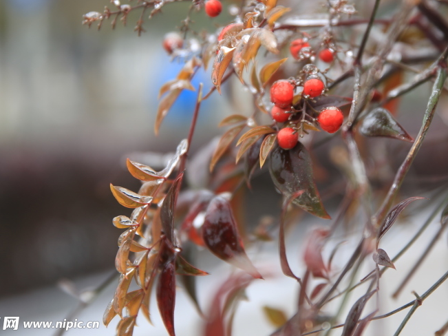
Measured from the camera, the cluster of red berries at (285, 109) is 286 mm away.
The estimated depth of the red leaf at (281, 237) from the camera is 276 mm.
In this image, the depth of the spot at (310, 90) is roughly 281 mm.
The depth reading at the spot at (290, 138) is 279 mm.
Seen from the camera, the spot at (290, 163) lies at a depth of 280 mm.
